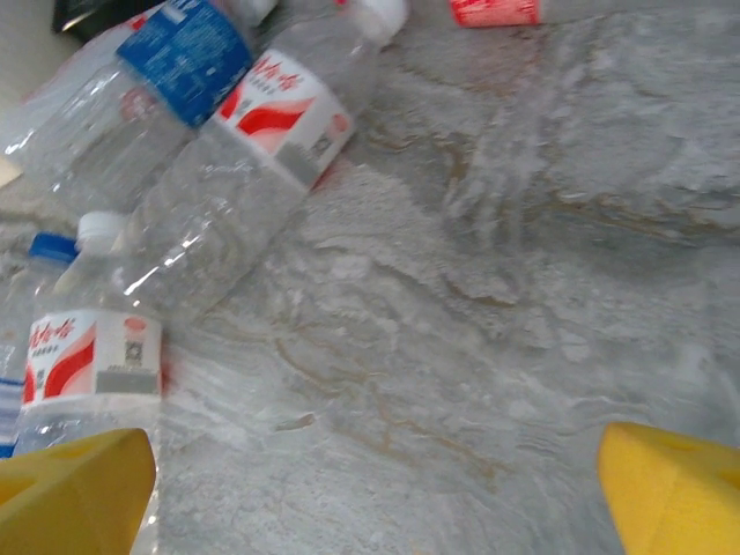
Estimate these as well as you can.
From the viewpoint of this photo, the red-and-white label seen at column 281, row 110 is 0.232 metres away.
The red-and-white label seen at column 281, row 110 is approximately 0.063 metres in width.
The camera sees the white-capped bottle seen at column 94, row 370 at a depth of 0.238 metres.
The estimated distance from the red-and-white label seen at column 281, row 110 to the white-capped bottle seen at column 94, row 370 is 0.169 metres.
